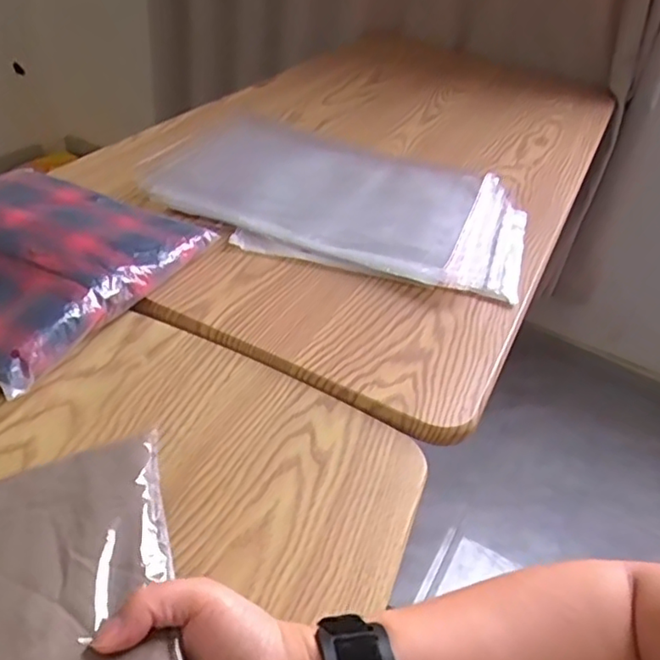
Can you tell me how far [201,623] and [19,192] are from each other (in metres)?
0.511

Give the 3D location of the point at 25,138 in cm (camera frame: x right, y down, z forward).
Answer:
(-115.9, -72.7, 233.7)

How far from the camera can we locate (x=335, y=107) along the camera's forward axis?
1.087 meters

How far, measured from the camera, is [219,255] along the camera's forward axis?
67.8 centimetres

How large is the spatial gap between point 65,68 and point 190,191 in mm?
1755

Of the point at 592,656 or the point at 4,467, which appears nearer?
the point at 592,656

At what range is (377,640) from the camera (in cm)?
30.5

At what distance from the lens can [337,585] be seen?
0.411 m

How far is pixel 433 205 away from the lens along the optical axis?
79.9 centimetres

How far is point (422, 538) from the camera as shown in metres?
1.320

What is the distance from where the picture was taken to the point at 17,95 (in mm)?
2240

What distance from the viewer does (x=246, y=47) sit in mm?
1718

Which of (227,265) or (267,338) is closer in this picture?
(267,338)

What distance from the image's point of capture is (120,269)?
22.14 inches

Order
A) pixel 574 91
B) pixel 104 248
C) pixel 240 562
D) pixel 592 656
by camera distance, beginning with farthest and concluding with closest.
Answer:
1. pixel 574 91
2. pixel 104 248
3. pixel 240 562
4. pixel 592 656

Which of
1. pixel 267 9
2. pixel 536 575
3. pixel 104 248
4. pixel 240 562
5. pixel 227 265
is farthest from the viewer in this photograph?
pixel 267 9

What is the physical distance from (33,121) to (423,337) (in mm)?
2220

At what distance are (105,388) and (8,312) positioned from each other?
102 millimetres

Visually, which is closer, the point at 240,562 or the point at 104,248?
the point at 240,562

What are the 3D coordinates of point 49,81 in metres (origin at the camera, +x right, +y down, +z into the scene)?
(-0.999, -0.887, 2.191)

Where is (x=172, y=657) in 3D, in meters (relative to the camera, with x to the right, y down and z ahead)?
(-0.073, 0.153, 0.287)

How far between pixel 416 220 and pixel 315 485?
41.8 cm

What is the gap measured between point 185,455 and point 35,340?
5.87 inches
